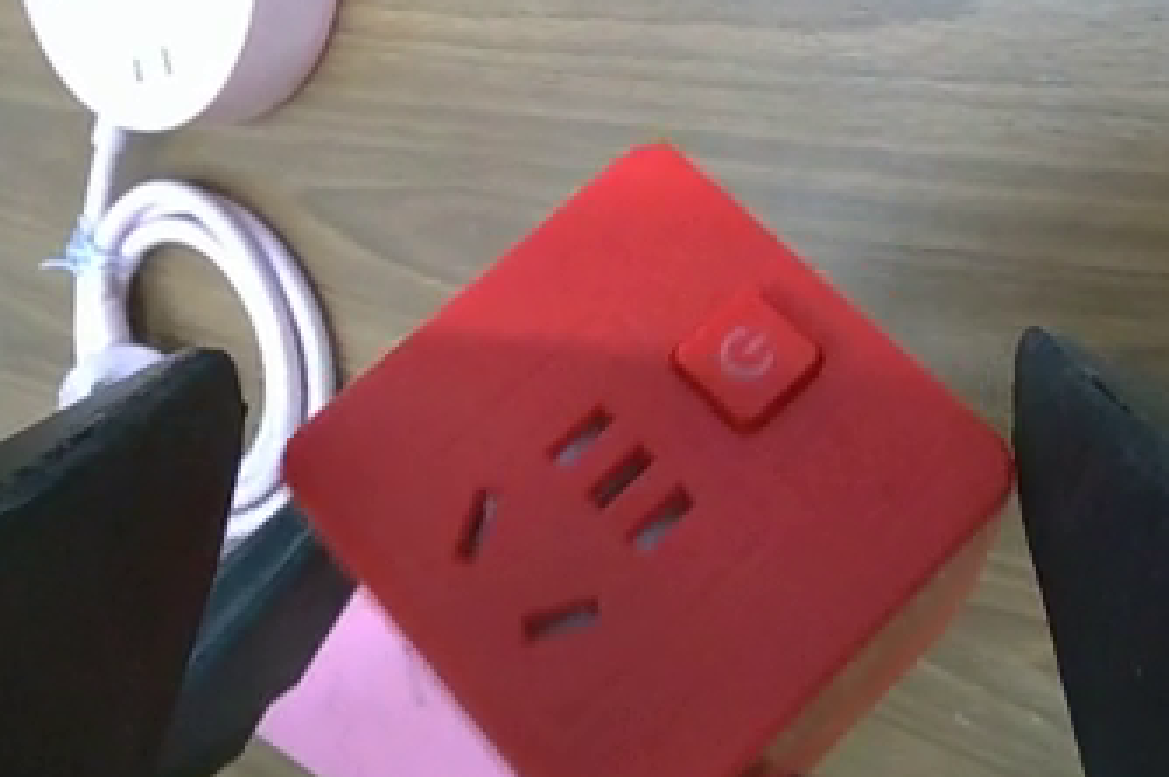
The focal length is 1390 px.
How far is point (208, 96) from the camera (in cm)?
34.3
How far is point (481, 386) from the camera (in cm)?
15.1
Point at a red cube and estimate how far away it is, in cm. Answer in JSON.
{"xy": [649, 502], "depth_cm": 14.2}
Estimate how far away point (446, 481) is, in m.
0.15
